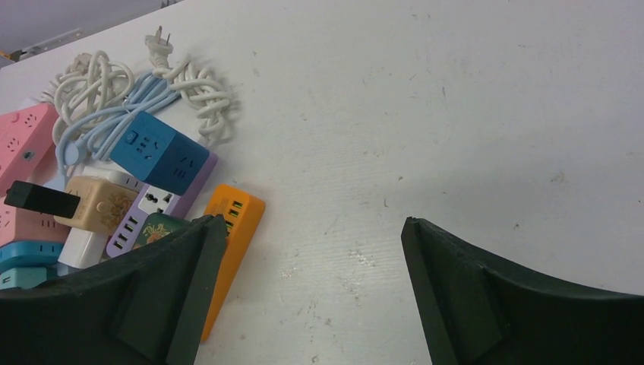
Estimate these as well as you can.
Question: Is pulling the orange socket strip located at (233, 203) to the left in the photo a way to move it away from the purple power strip located at (121, 241)?
Answer: no

Question: Gust hitting the purple power strip located at (121, 241) on its outward-facing side: would it move right or left in the photo?
Answer: right

